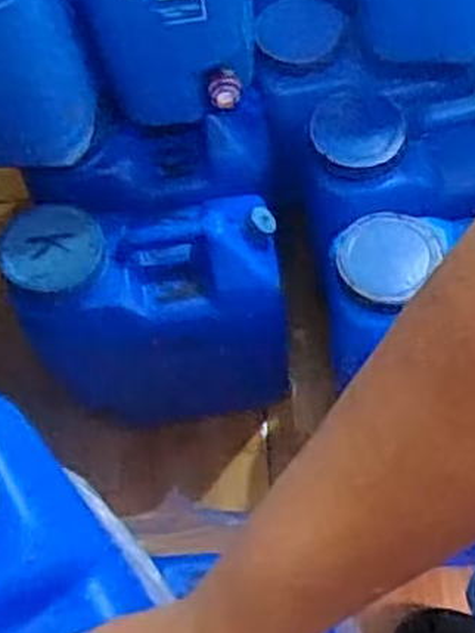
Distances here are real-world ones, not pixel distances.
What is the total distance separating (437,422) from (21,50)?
2.541 feet

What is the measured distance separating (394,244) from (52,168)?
17.43 inches

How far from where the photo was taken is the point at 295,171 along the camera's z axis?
1205 millimetres

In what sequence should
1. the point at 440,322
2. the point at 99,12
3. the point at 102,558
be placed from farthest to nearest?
the point at 99,12
the point at 102,558
the point at 440,322

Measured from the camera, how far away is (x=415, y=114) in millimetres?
1080

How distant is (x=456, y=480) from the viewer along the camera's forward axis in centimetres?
28.9

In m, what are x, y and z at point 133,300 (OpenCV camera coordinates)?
(-0.124, -0.020, 1.042)

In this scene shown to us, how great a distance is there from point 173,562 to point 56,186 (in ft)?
1.668

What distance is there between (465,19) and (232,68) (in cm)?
35.2

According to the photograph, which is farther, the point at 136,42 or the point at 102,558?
the point at 136,42

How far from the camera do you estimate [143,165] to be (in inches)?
44.55

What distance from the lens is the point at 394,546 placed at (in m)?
0.304

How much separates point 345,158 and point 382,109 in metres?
0.095

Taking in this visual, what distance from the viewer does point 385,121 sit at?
1.087 meters

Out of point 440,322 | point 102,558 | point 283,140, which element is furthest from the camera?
point 283,140

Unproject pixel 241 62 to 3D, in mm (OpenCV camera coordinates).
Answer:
(5, -306, 1033)

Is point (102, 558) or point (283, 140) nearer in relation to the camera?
point (102, 558)

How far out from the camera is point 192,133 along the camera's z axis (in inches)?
43.88

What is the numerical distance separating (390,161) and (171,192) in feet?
0.965

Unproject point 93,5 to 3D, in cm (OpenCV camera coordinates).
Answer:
(-14.6, -31.8, 88.3)

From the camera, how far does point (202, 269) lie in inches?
42.02

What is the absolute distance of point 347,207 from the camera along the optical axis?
106.9 centimetres

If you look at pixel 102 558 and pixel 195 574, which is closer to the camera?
pixel 102 558
